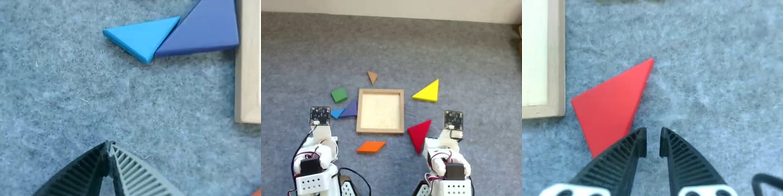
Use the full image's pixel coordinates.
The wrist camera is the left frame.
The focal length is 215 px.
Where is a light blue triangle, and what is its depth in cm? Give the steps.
Location: (142, 34)
Endpoints: (141, 23), (147, 63)
Size in pixels = √((147 - 141)² + (63 - 23)²) = 40 px
Physical size ≈ 2.4 cm
Distance = focal length · physical size / size in pixels = 215 · 2.4 / 40 = 12.9 cm
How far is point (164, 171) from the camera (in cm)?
12.8
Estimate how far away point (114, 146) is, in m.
0.120
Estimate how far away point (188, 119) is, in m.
0.128
